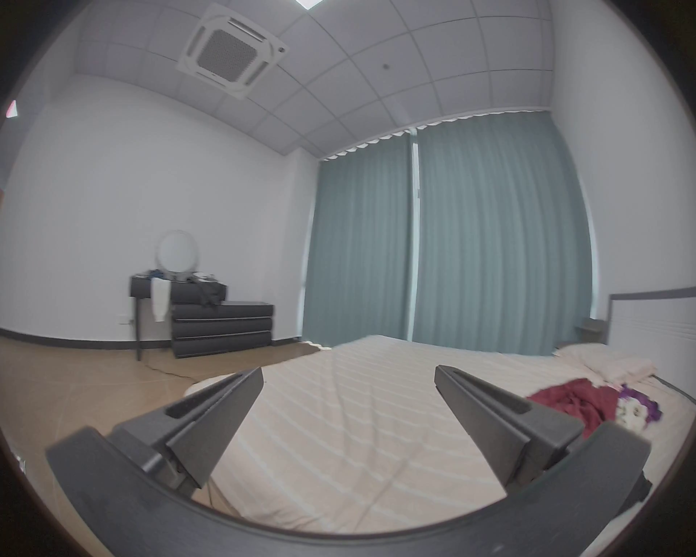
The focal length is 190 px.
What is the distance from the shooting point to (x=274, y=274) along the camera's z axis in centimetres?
238.5

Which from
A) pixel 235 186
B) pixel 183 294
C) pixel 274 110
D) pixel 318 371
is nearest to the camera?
pixel 318 371

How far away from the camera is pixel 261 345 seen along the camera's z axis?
2162 mm

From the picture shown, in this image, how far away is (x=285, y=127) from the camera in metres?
2.058

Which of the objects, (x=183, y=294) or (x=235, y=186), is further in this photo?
(x=235, y=186)

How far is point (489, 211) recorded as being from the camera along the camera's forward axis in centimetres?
144.6

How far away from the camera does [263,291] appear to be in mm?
2492

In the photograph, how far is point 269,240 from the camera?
99.60 inches

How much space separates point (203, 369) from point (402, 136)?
3.360 metres

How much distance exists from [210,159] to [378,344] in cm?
285.3

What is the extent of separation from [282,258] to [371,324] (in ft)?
4.686

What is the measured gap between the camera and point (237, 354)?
178.7 cm

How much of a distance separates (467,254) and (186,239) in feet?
9.672

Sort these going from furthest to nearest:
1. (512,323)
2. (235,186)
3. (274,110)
(235,186) → (274,110) → (512,323)

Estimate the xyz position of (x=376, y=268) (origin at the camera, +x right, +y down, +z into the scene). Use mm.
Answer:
(321, -112, 2102)

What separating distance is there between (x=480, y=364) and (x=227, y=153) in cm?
341.5

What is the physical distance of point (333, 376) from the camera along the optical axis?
796mm

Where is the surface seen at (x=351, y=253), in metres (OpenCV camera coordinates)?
(0.047, -0.310, 2.308)

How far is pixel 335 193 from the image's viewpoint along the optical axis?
100.15 inches

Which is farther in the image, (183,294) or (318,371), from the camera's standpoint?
(183,294)

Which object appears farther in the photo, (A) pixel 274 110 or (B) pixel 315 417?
(A) pixel 274 110

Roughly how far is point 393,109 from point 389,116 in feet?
0.423

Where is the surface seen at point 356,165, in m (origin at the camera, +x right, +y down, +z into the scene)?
(0.130, -1.582, 2.386)
